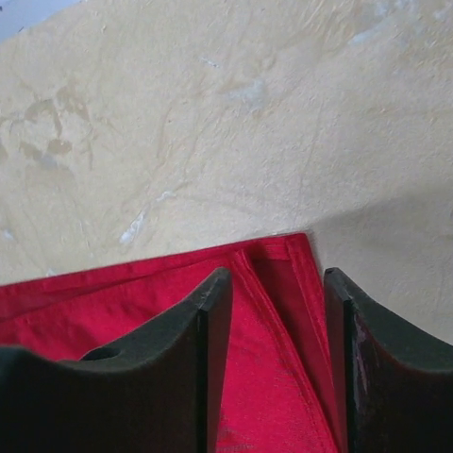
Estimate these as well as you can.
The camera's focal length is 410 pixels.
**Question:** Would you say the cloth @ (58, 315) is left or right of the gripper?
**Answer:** Should be left.

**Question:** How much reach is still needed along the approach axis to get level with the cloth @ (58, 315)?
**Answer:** Close to 0.03 meters.

